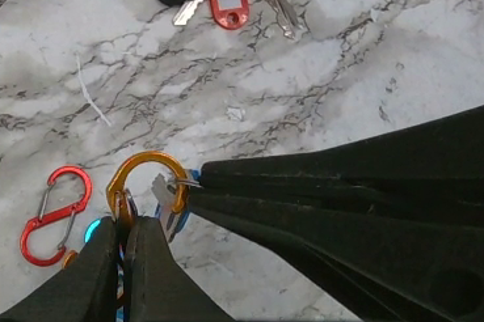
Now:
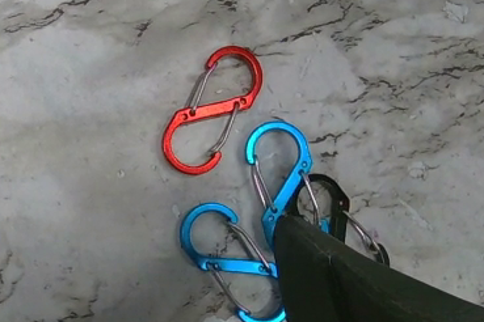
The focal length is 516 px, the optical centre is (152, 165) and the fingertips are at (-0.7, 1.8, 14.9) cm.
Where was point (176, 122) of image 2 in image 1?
[29, 228]
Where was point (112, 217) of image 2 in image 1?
out of view
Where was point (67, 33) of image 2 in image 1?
out of view
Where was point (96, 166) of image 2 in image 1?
out of view
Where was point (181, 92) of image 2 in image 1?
[32, 204]
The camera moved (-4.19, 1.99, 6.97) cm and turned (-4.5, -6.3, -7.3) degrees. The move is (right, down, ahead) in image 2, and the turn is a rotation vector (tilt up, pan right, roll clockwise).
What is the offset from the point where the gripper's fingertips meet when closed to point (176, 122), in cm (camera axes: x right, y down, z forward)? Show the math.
Same point in image 1: (29, 228)
Lens distortion: small
Without the rotation = (29, 228) rotated by (4.5, 6.3, 7.3) degrees = (84, 174)
Parallax in x = 84 − 176 = -92 px
Pixels from centre = 84 − 152 = -68 px
Depth = (focal length × move right − pixels from centre × move ahead) ÷ parallax = (516 × (-4.19) − (-68) × 6.97) ÷ (-92) = (-2162.04 − (-473.96)) ÷ (-92) = -1688.08 ÷ (-92) = 18.3 cm
Right of the camera = (x − centre x) × depth ÷ focal length = (176 − 152) × 18.3 ÷ 516 = 0.9 cm
Down from the camera = (y − centre y) × depth ÷ focal length = (122 − 165) × 18.3 ÷ 516 = -1.5 cm
Offset = (right, down, depth) − fingertips = (0.9, -1.5, 18.3) − (-0.7, 1.8, 14.9) = (1.6, -3.3, 3.4) cm
If I closed now, would that point be between the fingertips? no
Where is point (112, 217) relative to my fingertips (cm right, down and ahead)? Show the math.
Same point in image 1: out of view, so can't triangulate
Depth by eye ≈ 18.1 cm
Right of the camera = (x − centre x) × depth ÷ focal length = (112 − 152) × 18.1 ÷ 516 = -1.4 cm
Down from the camera = (y − centre y) × depth ÷ focal length = (217 − 165) × 18.1 ÷ 516 = 1.8 cm
Offset = (right, down, depth) − fingertips = (-1.4, 1.8, 18.1) − (-0.7, 1.8, 14.9) = (-0.7, 0.0, 3.2) cm
If I closed now, would that point be between the fingertips? no
